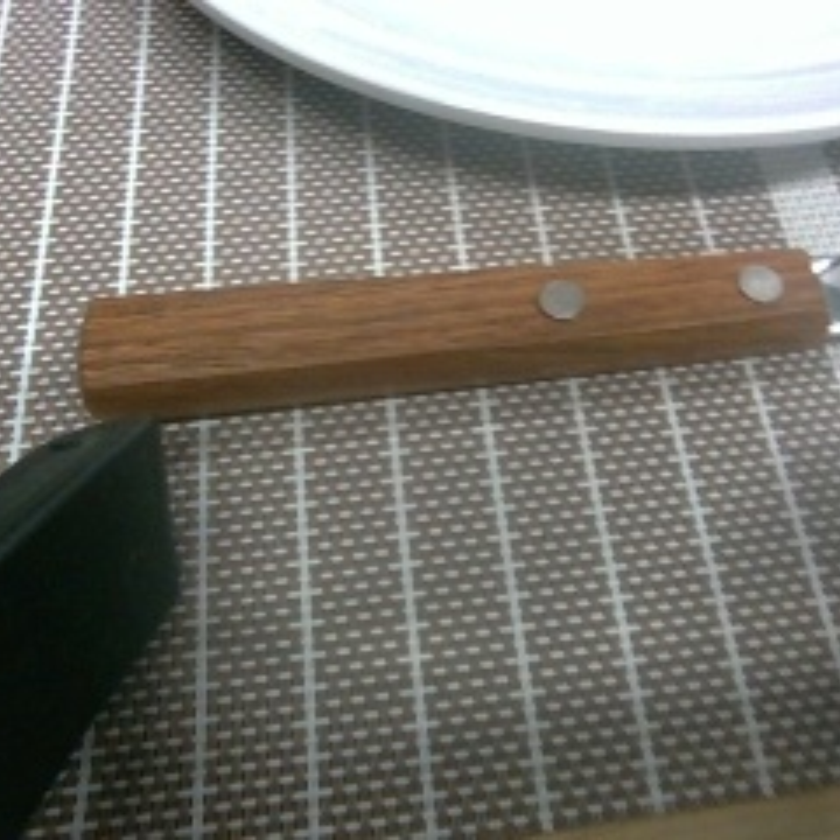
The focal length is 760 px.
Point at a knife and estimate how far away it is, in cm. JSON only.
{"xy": [274, 344], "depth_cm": 9.6}
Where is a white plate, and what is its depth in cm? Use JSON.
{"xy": [673, 75], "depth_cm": 12.0}
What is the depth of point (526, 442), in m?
0.10
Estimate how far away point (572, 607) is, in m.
0.09
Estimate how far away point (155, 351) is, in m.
0.09
